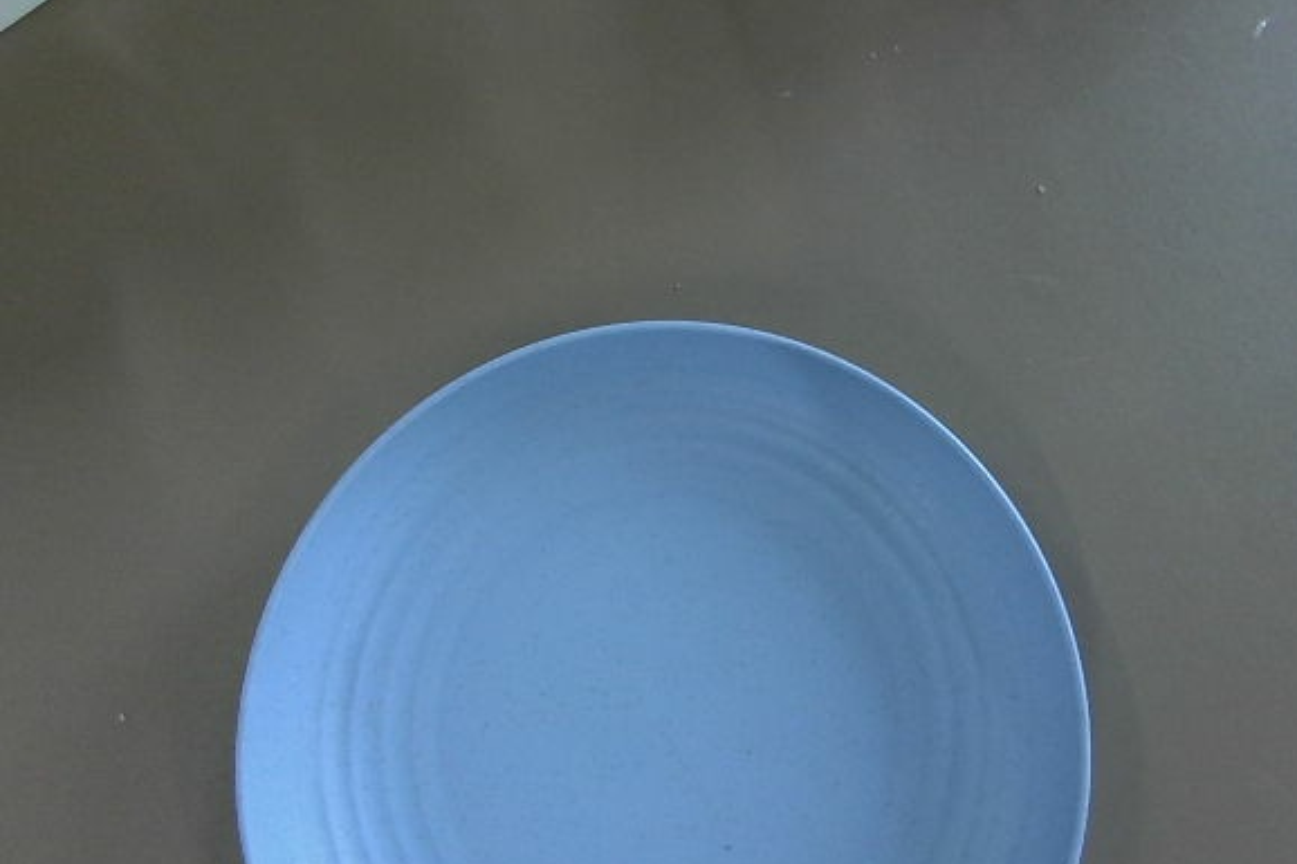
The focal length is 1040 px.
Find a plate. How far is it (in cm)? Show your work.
Pixel: (663, 654)
Opposite edges: (256, 633), (1073, 633)
Size in pixels = 1073 - 256 = 817 px
Physical size ≈ 22.3 cm
Distance = focal length × physical size / size in pixels = 1040 × 22.3 / 817 = 28.4 cm
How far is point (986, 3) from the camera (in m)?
0.348
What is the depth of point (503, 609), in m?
0.303
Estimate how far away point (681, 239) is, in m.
0.329
